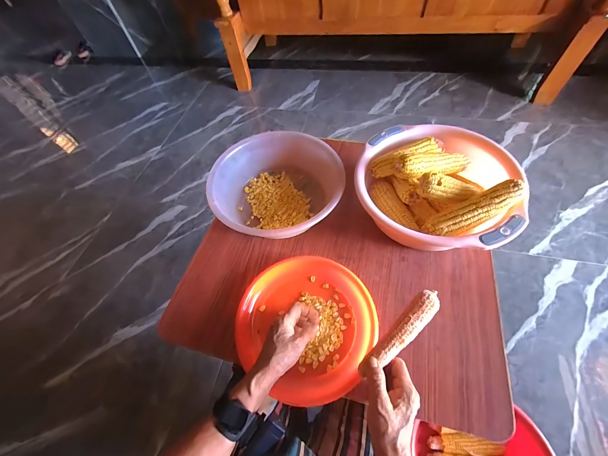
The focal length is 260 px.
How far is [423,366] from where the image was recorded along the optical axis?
41.0 centimetres

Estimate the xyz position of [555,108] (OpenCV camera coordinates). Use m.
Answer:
(1.312, -0.624, 1.347)

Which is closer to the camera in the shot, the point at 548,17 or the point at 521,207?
the point at 521,207

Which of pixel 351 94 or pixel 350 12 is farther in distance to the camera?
pixel 351 94

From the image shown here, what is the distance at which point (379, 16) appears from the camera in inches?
51.38

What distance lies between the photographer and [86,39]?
5.554 ft

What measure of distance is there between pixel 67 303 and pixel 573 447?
1637 mm

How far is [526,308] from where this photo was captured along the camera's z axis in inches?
34.89

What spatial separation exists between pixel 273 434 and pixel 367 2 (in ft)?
5.58

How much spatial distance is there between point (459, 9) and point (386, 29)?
13.07 inches

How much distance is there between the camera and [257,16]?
1359 millimetres

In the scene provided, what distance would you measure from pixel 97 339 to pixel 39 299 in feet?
0.78

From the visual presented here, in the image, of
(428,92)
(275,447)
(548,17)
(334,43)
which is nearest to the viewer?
(275,447)

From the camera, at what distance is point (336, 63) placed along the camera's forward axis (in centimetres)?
175.8

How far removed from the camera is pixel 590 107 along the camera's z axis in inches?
56.23

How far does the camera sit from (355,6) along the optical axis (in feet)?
4.22

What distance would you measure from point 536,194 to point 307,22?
1.41m

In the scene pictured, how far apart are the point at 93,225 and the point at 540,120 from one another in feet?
7.15

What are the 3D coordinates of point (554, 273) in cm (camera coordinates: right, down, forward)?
(92.6, 16.7, 95.3)

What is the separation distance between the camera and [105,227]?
1084 mm

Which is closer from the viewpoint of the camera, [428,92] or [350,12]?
[350,12]

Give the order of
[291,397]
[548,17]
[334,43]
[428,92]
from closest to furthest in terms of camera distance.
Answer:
[291,397] < [548,17] < [428,92] < [334,43]

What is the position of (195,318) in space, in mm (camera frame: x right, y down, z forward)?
(-196, 164, 467)
